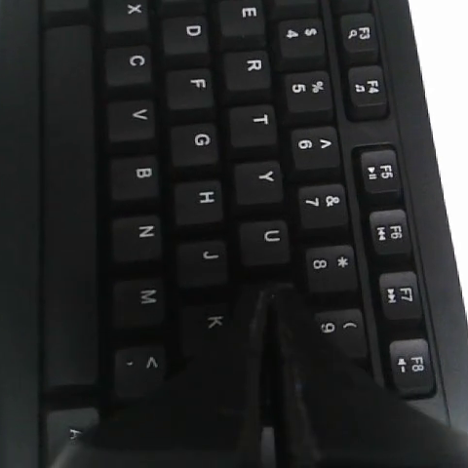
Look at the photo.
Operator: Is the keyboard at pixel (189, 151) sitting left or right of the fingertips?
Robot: left
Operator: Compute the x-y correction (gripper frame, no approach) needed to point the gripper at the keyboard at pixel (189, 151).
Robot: left: 24 millimetres, then up: 39 millimetres
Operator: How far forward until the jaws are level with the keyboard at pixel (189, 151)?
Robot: 48 millimetres
